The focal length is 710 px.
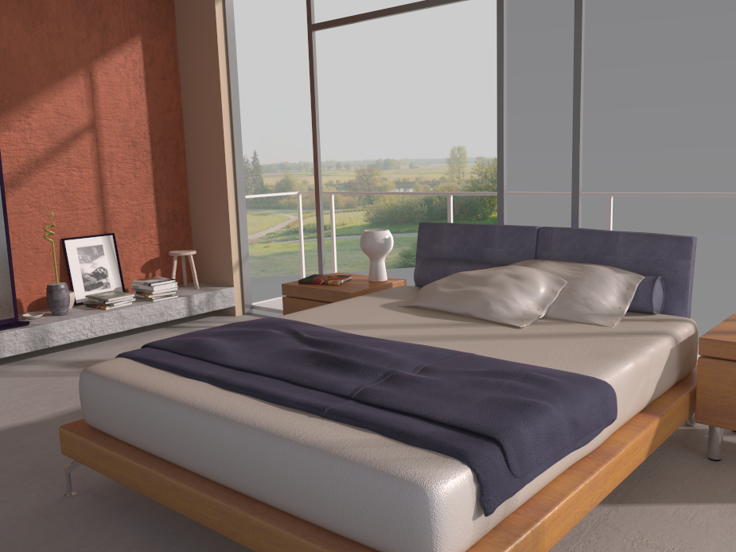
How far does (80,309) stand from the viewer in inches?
220

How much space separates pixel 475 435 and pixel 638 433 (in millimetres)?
982

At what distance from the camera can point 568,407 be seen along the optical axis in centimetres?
224

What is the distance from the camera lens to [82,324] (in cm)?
532

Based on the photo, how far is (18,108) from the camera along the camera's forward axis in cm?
540

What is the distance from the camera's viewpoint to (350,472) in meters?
1.92

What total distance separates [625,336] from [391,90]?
21.1 m

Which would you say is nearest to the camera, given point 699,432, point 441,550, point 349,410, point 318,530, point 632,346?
point 441,550

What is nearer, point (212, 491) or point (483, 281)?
point (212, 491)

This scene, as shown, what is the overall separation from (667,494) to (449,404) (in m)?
1.22

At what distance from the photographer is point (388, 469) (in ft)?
6.12

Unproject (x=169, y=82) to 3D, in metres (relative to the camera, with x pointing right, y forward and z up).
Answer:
(-1.80, 6.38, 1.75)

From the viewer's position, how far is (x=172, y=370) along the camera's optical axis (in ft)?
9.10

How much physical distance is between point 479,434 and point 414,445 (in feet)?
0.65

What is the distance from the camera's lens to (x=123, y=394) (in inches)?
105

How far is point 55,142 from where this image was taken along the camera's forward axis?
18.5 feet

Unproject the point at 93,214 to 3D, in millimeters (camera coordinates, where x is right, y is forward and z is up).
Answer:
(-2306, 5929, 518)

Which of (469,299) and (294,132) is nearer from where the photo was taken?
(469,299)

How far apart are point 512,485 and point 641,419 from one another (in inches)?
43.3

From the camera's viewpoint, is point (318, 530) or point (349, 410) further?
point (349, 410)

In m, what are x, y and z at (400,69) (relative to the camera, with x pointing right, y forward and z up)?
(1.07, 23.12, 6.75)

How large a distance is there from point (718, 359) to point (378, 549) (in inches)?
74.1

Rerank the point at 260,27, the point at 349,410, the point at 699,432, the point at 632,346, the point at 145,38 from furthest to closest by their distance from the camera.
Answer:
the point at 260,27
the point at 145,38
the point at 699,432
the point at 632,346
the point at 349,410
